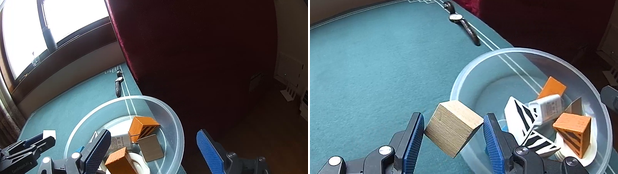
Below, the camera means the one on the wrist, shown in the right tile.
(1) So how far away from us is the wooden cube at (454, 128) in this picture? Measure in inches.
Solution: About 4.5 inches
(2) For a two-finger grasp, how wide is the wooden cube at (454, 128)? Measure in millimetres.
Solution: About 32 millimetres
